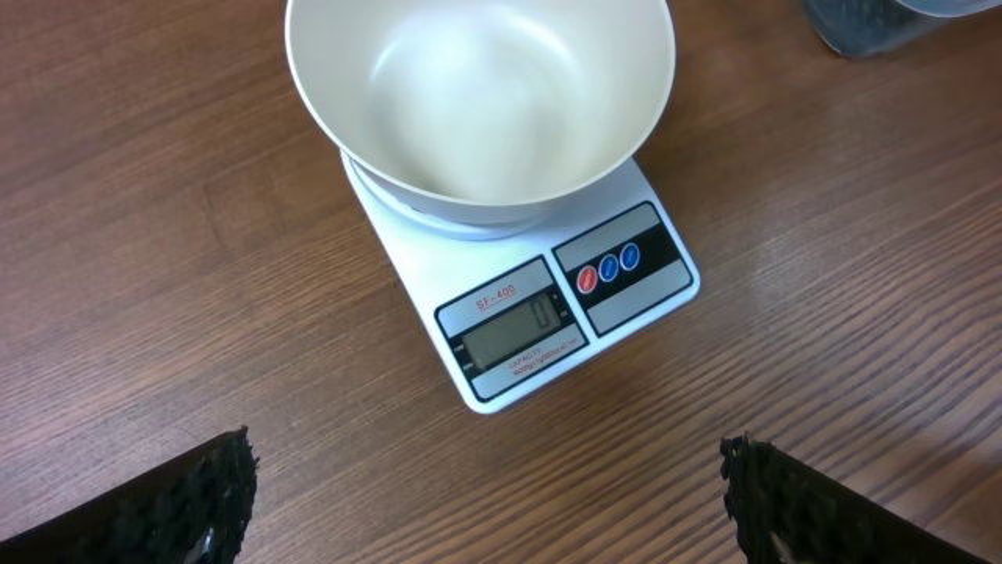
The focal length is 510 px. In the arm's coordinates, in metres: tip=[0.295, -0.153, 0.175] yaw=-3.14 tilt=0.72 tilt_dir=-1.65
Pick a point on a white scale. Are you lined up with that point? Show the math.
White scale: pixel (537, 290)
Where the gripper would land if lowered vertically: (474, 434)
Offset right in the image ≈ 0.032 m
Offset up in the image ≈ 0.076 m
Image right, in the arm's axes = (cos(yaw), sin(yaw)) = (cos(-3.14), sin(-3.14)) = (-1.000, -0.002)
Image up, in the arm's axes = (-sin(yaw), cos(yaw)) = (0.002, -1.000)
Move = offset right × image right + offset up × image up = 0.032 × (-1.000, -0.002) + 0.076 × (0.002, -1.000) = (-0.032, -0.076) m
Goal = tip + move = (0.295, -0.153) + (-0.032, -0.076) = (0.263, -0.229) m
Length of the move = √((-0.032)² + (-0.076)²) = 0.082 m
Lined up (within 0.02 m)? 0.082 ≥ 0.02, so no
